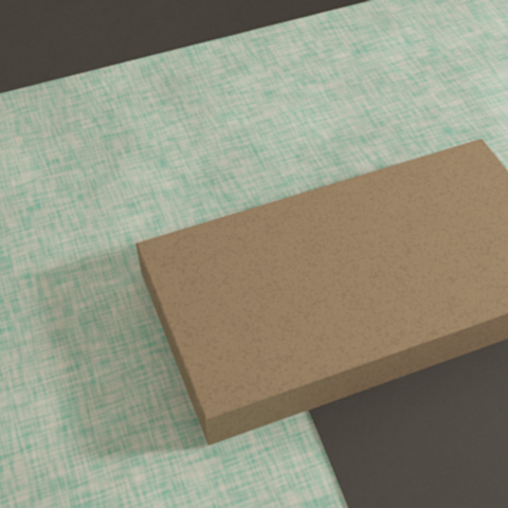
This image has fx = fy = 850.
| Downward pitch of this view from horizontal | 51° |
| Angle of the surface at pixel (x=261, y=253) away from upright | 90° |
